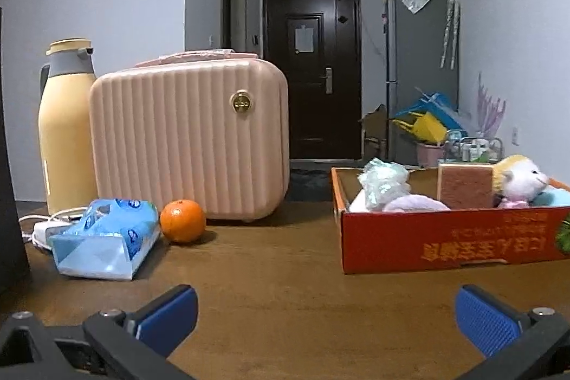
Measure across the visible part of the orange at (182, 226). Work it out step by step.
True size ≈ 5.7 cm
Edge pixels: (182, 199), (182, 242)
Size in pixels = 242 − 199 = 43 px
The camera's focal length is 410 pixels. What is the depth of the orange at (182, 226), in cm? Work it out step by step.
Depth = focal length × true size / size in pixels = 410 × 5.7 / 43 = 54.3 cm
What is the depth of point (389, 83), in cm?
304.3
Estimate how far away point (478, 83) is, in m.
2.489
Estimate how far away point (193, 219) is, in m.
0.510
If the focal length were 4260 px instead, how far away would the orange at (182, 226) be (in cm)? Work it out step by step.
Depth = focal length × true size / size in pixels = 4260 × 5.7 / 43 = 564.7 cm
